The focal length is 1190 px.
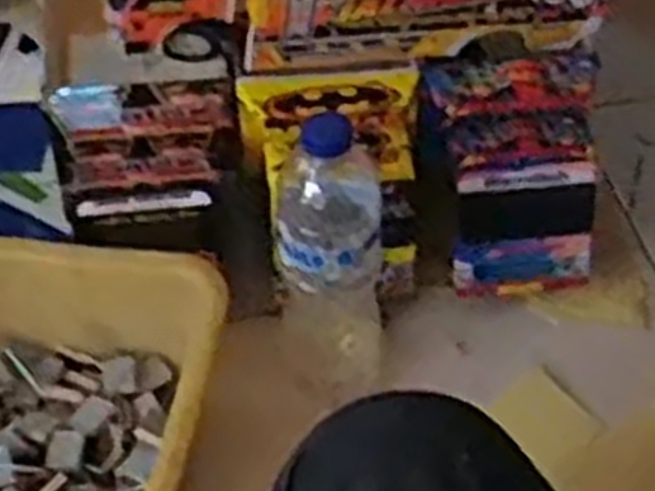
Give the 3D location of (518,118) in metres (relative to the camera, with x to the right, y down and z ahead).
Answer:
(0.132, -0.088, 0.814)

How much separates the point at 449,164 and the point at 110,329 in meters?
0.248

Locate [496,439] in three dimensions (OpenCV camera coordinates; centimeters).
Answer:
(7.6, 8.7, 54.3)

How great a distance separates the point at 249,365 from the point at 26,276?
15.6 cm

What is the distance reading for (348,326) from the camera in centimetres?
83.7

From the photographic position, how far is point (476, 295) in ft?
2.819

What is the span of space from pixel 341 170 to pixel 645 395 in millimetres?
279

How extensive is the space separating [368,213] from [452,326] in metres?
0.143

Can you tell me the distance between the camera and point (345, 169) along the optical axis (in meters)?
0.737

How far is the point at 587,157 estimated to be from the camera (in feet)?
2.646

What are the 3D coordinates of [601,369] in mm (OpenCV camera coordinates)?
(194, 88, 844)

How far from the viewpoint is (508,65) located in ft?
2.686

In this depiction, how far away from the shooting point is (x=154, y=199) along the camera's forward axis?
0.798 m

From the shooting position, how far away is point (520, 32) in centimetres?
81.5

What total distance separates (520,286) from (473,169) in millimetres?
107

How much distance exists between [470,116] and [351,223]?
135 millimetres

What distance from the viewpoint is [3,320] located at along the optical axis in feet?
2.606

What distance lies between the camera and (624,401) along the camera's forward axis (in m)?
0.828
